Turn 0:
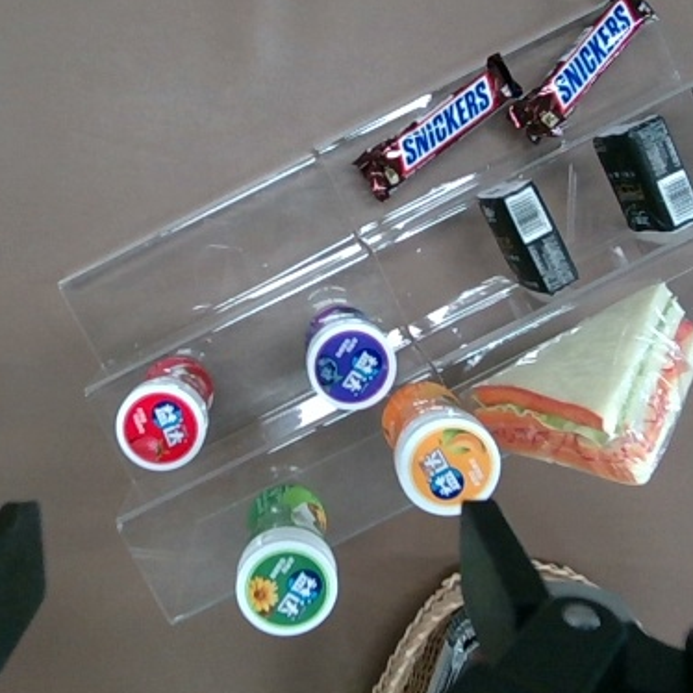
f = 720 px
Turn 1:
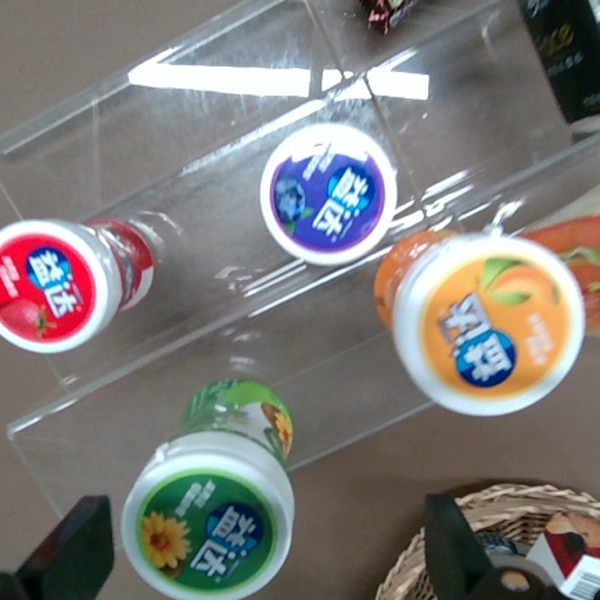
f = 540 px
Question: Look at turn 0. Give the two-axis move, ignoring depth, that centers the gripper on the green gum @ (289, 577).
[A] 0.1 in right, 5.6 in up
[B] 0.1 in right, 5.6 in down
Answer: [B] 0.1 in right, 5.6 in down

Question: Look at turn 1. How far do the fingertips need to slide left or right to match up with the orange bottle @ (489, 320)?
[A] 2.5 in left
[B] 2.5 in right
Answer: [B] 2.5 in right

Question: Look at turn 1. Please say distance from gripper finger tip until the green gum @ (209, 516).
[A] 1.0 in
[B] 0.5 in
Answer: [A] 1.0 in

